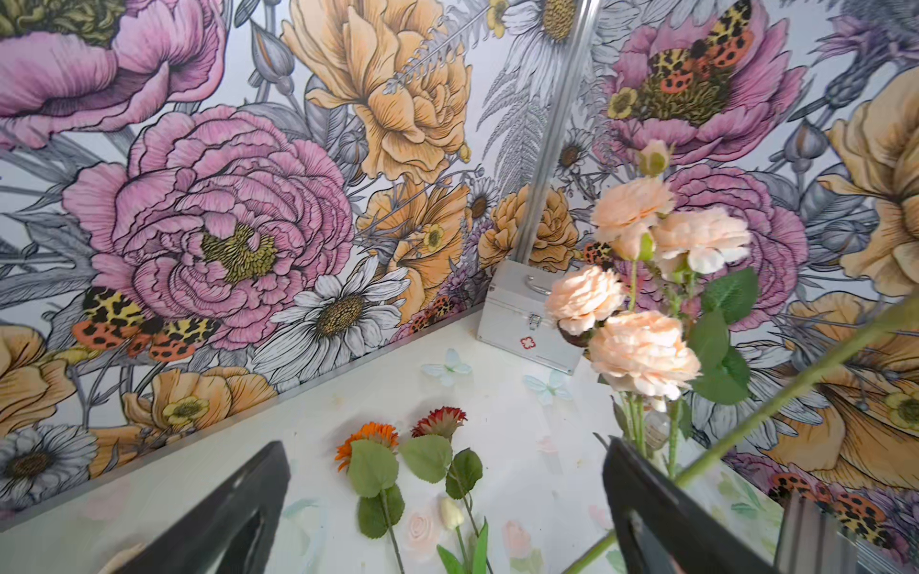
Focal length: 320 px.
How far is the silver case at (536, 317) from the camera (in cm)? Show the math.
Real size ≈ 21.4 cm
Edges: (523, 356), (552, 273)
Apparent size = √((552 - 523)² + (356 - 273)²) = 88 px
Depth = focal length × real size / apparent size = 320 × 21.4 / 88 = 77.8 cm
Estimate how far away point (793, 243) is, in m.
0.55
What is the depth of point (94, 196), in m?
0.36
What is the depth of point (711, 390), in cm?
26.9
